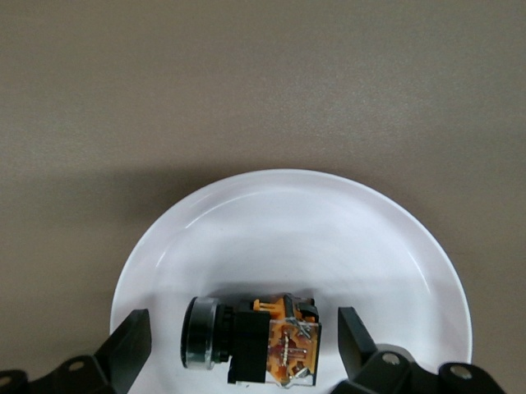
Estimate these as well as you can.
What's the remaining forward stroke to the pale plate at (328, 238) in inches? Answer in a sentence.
In the pointing direction, the distance still to close between the jaws and the pale plate at (328, 238) is 0.3 in.
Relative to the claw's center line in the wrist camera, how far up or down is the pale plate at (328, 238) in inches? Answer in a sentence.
The up/down move of the end effector in its own frame that lines it up with the pale plate at (328, 238) is 1.5 in up.
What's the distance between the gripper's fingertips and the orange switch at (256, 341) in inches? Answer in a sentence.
From the fingertips, the distance to the orange switch at (256, 341) comes to 0.6 in.
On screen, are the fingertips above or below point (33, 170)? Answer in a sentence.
In the picture, the fingertips are below point (33, 170).
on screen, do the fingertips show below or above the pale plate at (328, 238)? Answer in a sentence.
In the photo, the fingertips are below the pale plate at (328, 238).
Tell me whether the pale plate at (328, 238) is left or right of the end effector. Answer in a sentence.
To line up with the pale plate at (328, 238), the gripper must shift right.
